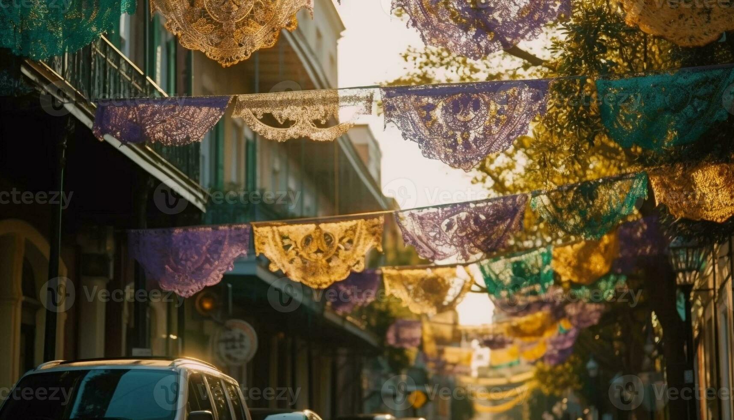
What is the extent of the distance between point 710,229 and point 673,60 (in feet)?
7.53

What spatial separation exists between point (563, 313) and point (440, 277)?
1203 centimetres

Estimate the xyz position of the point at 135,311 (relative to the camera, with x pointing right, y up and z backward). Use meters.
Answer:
(-3.38, -1.47, -15.72)

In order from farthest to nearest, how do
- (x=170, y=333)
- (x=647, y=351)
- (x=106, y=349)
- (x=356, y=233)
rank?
(x=647, y=351)
(x=170, y=333)
(x=106, y=349)
(x=356, y=233)

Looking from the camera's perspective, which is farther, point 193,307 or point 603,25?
point 193,307

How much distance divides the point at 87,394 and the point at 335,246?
252 inches

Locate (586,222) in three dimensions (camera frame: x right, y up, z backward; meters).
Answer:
(2.51, -0.14, -12.34)

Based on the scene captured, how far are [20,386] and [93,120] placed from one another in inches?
193

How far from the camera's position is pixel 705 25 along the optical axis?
29.3ft

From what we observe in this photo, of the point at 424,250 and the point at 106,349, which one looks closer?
the point at 424,250

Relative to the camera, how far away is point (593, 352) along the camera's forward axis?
3438cm

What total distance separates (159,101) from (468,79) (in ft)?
26.2

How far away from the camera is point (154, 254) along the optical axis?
14.3 meters

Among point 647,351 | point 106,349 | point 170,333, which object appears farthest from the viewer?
point 647,351

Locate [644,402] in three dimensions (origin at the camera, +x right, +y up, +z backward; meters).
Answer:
(7.49, -5.18, -29.09)

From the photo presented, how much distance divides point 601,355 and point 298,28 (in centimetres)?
1465

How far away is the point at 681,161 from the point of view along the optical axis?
1148 cm

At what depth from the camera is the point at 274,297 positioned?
2570 centimetres

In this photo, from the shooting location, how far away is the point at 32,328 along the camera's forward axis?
50.8 ft

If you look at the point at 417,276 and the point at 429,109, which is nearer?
the point at 429,109

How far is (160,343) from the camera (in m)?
20.8

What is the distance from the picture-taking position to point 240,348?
61.3 feet

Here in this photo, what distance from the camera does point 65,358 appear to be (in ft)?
53.6
